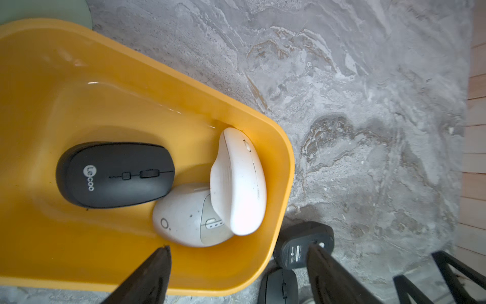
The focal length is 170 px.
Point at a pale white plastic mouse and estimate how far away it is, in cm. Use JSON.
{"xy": [238, 187], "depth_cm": 16.2}
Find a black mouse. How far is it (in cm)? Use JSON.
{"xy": [107, 174], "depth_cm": 14.9}
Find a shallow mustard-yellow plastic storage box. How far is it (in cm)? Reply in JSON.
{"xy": [83, 90], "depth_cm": 16.5}
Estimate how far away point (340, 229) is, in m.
0.299
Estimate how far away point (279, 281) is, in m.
0.242
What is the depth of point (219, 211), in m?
0.164
